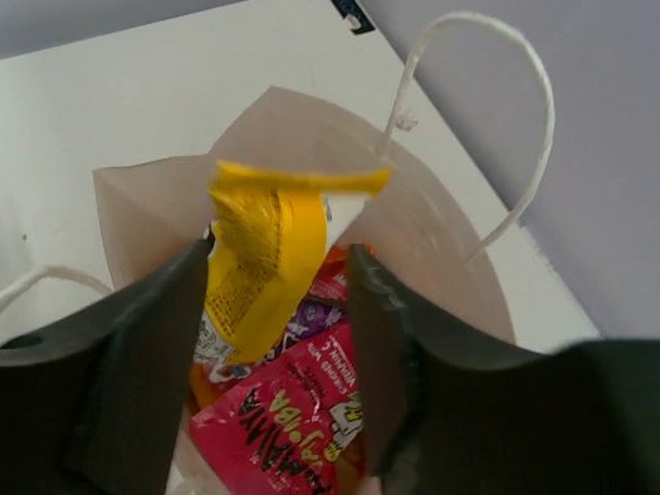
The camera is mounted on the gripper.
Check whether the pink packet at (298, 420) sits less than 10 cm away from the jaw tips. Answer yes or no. No
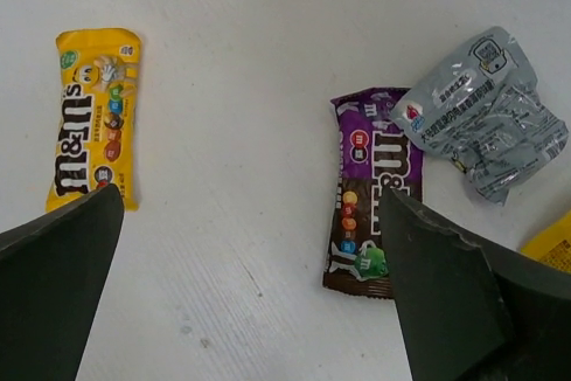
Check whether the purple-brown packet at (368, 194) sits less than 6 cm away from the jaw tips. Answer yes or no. No
